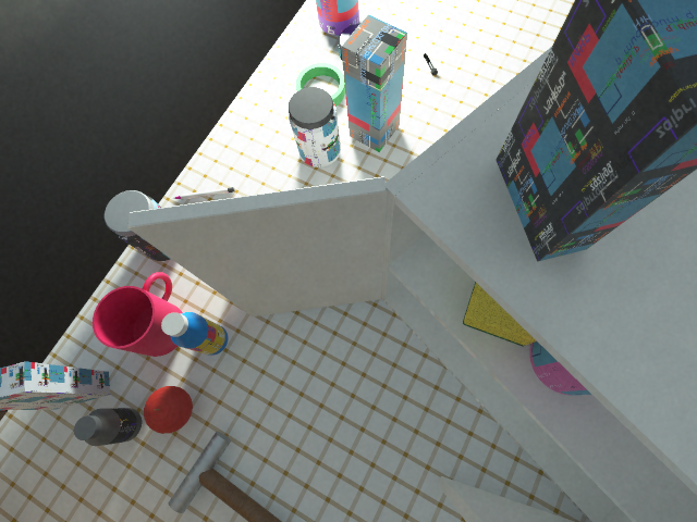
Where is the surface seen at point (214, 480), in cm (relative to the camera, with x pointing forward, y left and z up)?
(60.3, 19.0, -31.0)

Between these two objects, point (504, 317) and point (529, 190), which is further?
point (504, 317)

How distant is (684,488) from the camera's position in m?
0.420

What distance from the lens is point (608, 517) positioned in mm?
565

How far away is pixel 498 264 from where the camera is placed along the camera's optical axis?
31.7 centimetres

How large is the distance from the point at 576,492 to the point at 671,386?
0.390 meters

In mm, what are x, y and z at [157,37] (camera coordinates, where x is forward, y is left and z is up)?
(989, 443, 518)

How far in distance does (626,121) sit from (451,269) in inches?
12.60

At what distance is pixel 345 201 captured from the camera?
13.78 inches

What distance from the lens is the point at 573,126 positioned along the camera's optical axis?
9.18 inches

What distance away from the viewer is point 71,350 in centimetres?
70.0

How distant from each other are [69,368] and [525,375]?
0.596 meters

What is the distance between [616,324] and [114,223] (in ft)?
2.077

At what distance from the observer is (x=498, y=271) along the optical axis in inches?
12.42

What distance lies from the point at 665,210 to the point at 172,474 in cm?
68.6

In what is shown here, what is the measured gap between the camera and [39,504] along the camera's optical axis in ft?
2.063

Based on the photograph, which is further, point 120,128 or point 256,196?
point 120,128

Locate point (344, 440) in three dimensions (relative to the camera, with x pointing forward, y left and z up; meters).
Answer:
(0.632, 0.006, -0.267)

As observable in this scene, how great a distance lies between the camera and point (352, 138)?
0.798 metres

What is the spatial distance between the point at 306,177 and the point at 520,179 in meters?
0.516

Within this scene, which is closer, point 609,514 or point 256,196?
point 256,196

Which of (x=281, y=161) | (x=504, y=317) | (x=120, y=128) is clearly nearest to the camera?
(x=504, y=317)

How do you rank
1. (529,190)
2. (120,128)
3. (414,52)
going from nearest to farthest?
(529,190) < (414,52) < (120,128)
